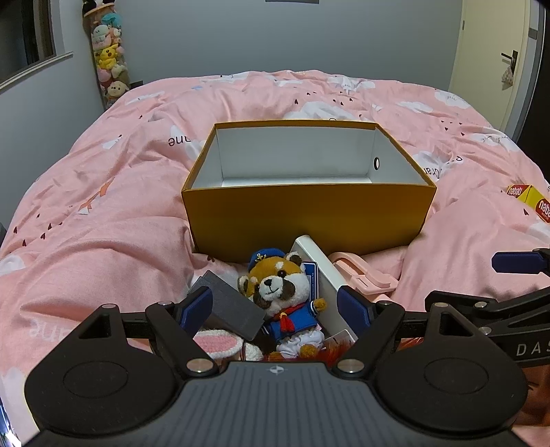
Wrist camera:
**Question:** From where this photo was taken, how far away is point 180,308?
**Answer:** Approximately 10.6 centimeters.

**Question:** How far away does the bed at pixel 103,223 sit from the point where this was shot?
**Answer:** Approximately 25.3 centimeters.

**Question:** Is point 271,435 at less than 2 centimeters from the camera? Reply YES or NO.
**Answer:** NO.

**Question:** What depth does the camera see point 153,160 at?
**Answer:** Approximately 45.6 centimeters.

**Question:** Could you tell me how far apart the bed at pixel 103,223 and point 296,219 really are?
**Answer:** Approximately 23.2 centimeters.

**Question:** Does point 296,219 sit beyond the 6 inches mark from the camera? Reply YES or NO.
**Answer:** YES.

